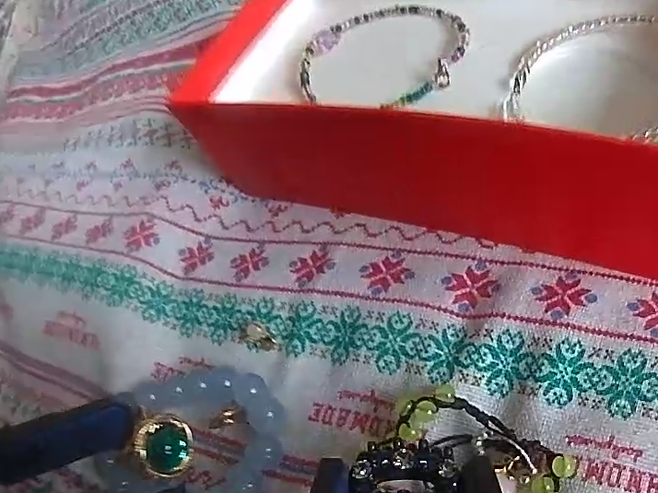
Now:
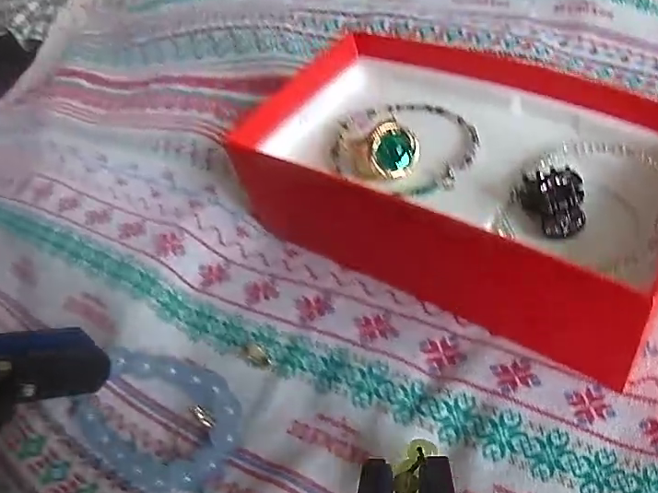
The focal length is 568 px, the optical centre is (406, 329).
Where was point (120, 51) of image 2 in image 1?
[65, 57]
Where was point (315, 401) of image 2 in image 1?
[334, 376]
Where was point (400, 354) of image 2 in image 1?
[422, 298]
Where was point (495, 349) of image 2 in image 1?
[533, 268]
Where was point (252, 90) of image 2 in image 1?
[202, 50]
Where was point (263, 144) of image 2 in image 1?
[217, 93]
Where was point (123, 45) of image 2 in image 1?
[68, 50]
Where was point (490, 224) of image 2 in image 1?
[500, 114]
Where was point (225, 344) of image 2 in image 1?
[221, 331]
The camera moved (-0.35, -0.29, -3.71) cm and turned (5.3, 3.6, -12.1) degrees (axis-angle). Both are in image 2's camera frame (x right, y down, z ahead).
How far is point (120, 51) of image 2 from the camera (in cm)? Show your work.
Same point in image 1: (65, 57)
Lens distortion: too large to triangulate
Depth ~ 40.6 cm
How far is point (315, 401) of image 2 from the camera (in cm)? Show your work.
Same point in image 1: (334, 376)
Lens distortion: small
With the camera's turn undone = (334, 376) rotated by (-5.3, -3.6, 12.1) degrees = (283, 409)
Parallax in x = 283 - 315 = -32 px
Pixels from centre = 283 - 406 = -123 px
Depth = (focal length * move right - pixels from centre * move ahead) / parallax = (568 * (-0.35) - (-123) * (-3.71)) / (-32) = (-198.8 - 456.33) / (-32) = -655.13 / (-32) = 20.5 cm
